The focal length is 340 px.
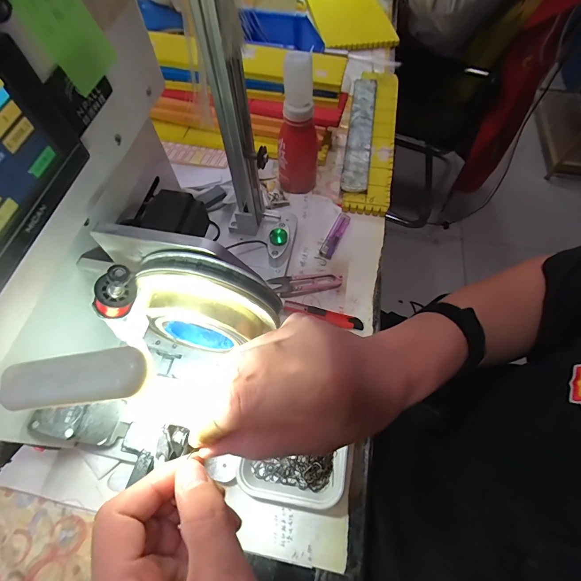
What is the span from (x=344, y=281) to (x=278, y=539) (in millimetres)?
297

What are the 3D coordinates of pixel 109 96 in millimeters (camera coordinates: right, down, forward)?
(-151, -162, 285)

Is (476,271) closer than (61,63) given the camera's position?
No

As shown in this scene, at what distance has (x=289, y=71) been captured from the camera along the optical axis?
0.412 m

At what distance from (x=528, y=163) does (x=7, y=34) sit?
1483 mm

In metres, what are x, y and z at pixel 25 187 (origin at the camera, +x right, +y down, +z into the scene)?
(-0.169, -0.066, 0.218)

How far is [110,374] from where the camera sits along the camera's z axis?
0.160 meters

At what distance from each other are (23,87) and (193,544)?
27.5 cm

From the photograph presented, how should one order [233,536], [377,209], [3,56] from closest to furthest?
[233,536] < [3,56] < [377,209]

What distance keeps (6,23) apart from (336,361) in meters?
0.269

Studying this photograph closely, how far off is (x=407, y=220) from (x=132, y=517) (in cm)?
133.9

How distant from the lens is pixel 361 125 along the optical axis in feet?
1.941

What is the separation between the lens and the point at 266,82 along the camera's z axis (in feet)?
1.732

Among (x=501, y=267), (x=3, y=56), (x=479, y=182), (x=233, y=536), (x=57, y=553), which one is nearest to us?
(x=233, y=536)

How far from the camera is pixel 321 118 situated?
536mm

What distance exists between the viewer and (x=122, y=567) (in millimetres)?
161

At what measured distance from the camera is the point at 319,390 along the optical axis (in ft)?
0.616

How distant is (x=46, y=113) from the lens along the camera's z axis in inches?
8.80

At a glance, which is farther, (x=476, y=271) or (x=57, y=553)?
(x=476, y=271)

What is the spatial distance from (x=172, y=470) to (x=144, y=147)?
0.357 m

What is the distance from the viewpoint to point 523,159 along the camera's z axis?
48.20 inches

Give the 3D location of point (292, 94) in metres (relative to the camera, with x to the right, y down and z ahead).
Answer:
(0.003, -0.248, 0.433)
